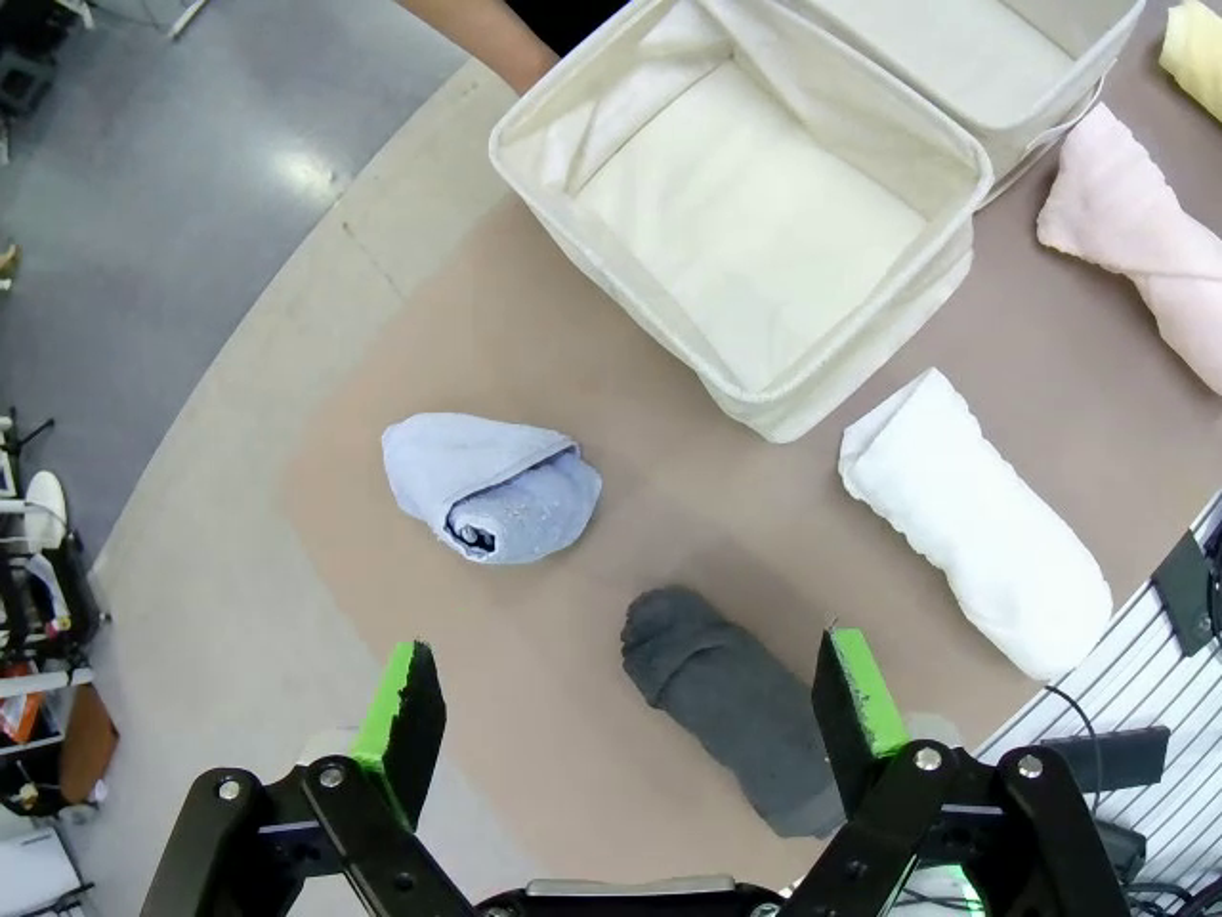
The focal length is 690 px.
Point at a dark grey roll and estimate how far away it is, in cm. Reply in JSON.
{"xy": [697, 667], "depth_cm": 43.4}
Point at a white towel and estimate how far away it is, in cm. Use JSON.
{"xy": [919, 459], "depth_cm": 39.3}
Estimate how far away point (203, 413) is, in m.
1.847
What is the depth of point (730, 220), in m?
0.503
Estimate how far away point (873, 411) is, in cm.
46.7
